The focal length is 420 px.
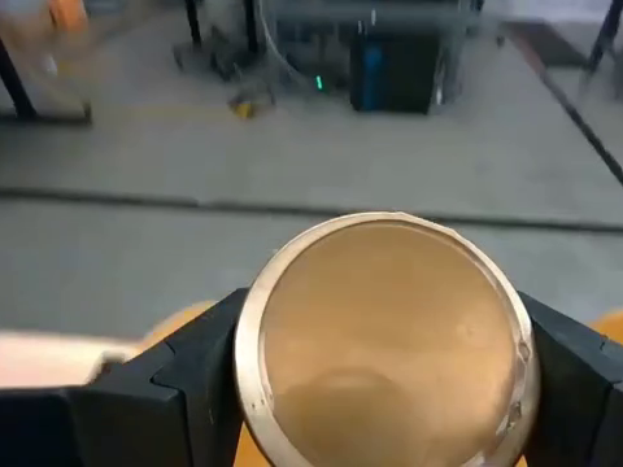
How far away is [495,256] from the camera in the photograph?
1618 mm

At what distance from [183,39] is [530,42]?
2986 millimetres

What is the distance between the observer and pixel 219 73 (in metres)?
3.028

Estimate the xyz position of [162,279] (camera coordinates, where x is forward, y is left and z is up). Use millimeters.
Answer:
(1546, 535, -167)

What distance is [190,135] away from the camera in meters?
2.389

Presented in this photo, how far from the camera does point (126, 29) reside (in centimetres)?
389.8

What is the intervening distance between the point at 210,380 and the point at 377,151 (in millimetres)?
2270

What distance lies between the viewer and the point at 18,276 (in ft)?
5.175

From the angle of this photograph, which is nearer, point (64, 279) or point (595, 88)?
point (64, 279)

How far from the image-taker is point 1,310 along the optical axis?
145.6cm

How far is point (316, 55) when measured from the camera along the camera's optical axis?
2.937 metres

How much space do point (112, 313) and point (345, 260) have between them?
1530mm

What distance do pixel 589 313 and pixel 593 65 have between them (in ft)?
8.770

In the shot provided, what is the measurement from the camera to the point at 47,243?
1.713m

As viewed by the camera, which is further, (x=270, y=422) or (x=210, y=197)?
(x=210, y=197)

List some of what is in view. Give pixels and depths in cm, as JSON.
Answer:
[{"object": "wide tan-topped spice jar", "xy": [388, 340], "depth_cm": 8.2}]

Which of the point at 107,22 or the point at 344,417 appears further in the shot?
the point at 107,22

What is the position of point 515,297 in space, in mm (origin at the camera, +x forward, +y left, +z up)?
(81, -40, -13)
